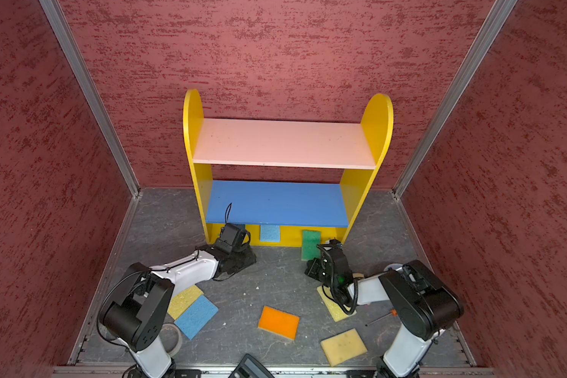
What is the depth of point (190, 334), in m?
0.828
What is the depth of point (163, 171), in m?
1.206
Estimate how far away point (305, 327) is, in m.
0.856
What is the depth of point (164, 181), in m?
1.247
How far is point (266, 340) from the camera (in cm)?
83.3
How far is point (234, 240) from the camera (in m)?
0.746
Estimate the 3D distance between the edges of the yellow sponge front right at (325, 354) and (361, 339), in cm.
11.7
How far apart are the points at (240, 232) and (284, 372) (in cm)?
42.0
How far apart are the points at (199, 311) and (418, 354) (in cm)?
59.8
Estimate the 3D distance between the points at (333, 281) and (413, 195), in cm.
66.6
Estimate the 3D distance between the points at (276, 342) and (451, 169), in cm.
82.9
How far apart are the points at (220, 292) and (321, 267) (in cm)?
34.7
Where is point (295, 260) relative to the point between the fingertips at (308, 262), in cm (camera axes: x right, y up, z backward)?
-4.7, 0.4, -1.0
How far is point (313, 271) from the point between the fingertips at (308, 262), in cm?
10.7
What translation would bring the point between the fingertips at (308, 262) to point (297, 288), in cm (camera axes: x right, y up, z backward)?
-5.0, -8.1, 6.0
